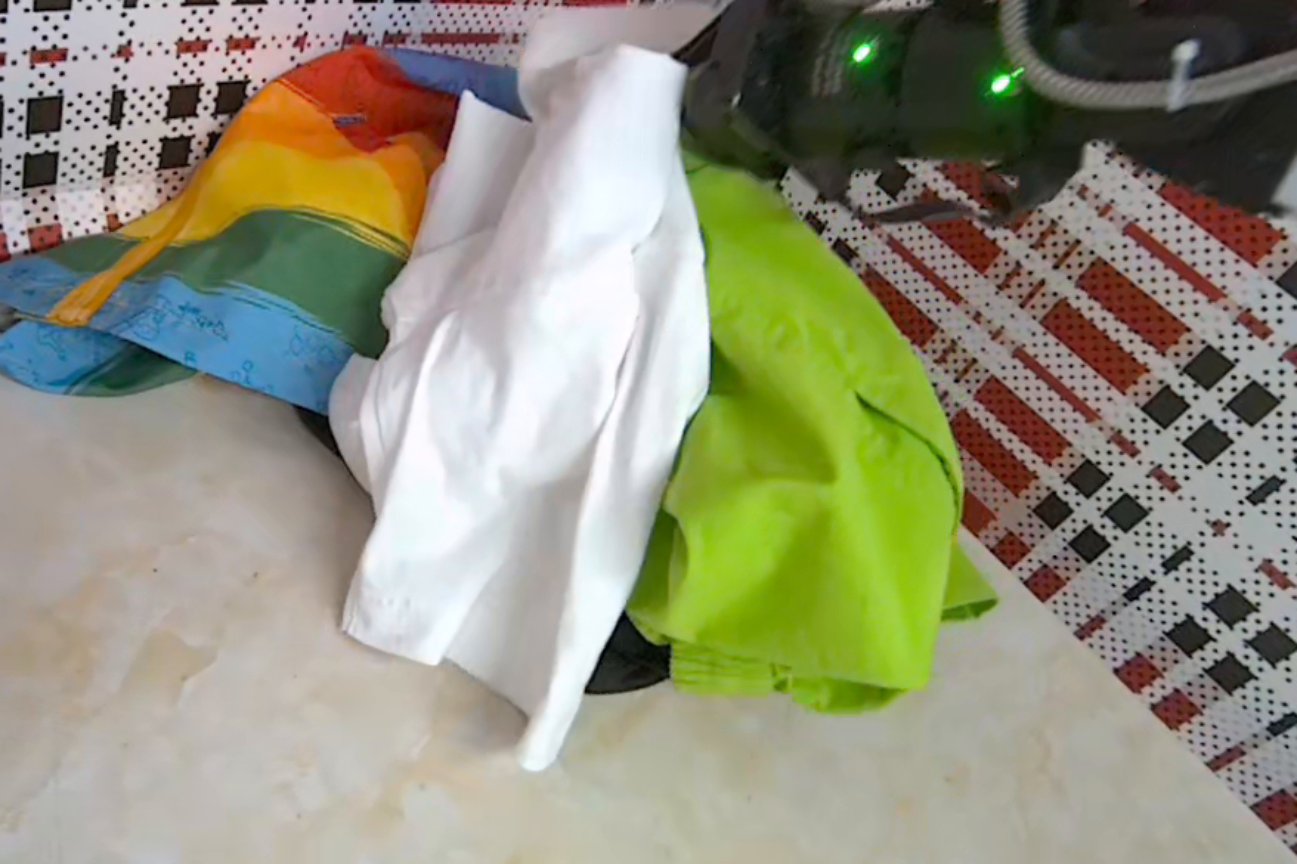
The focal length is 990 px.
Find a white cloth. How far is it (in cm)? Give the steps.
Position in the image: (529, 393)
Edges: (385, 304), (690, 416)
Apparent size = sqrt((690 - 385)^2 + (416 - 304)^2) = 325 px
Actual size: about 15.7 cm
Distance from the camera = focal length * actual size / apparent size = 990 * 15.7 / 325 = 47.8 cm
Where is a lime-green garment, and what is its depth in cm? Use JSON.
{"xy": [804, 584], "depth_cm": 43.1}
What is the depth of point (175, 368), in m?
0.522
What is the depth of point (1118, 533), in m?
0.668
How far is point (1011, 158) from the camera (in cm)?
36.9
